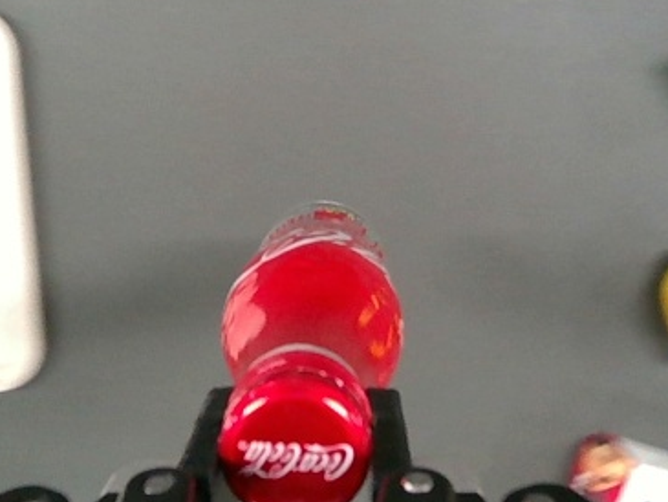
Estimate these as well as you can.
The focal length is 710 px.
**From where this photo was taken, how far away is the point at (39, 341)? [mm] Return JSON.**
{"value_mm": 497}

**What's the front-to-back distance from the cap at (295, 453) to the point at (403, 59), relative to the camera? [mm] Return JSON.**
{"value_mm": 334}

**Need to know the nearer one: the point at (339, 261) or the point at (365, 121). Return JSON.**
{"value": "point at (339, 261)"}

